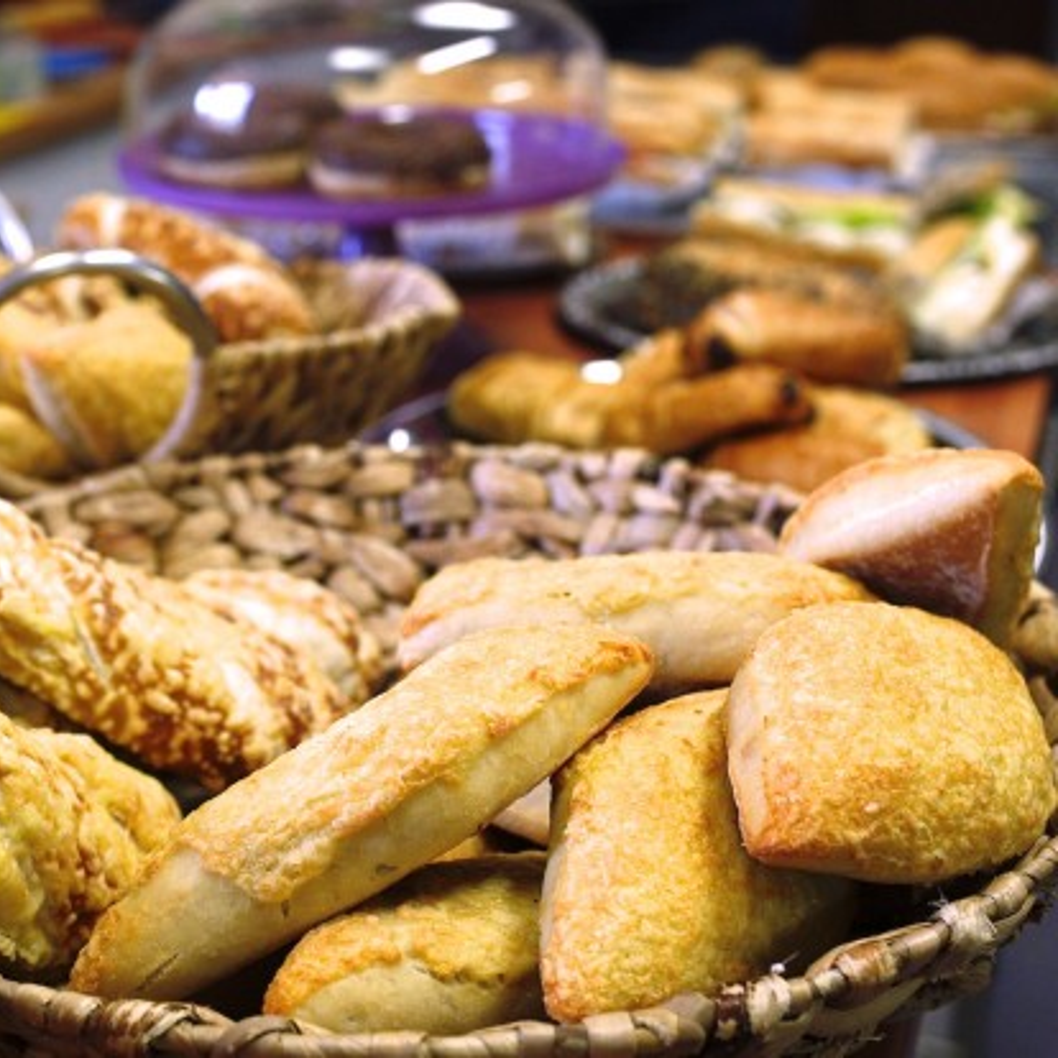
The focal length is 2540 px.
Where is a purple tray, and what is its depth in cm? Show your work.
Location: (512, 182)
Edges: (129, 187), (619, 162)
Size in the image = √((619 − 129)² + (187 − 162)²) = 491 px
Physical size ≈ 28.9 cm
Depth = focal length × physical size / size in the image = 2540 × 28.9 / 491 = 149.5 cm
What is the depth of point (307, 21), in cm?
162.8
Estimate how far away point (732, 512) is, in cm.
103.8
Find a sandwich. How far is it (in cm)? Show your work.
Location: (811, 221)
Edges: (693, 208), (913, 233)
Size in the image = √((913 − 693)² + (233 − 208)²) = 221 px
Physical size ≈ 14.8 cm
Depth = focal length × physical size / size in the image = 2540 × 14.8 / 221 = 170.1 cm
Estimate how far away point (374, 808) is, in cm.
84.3
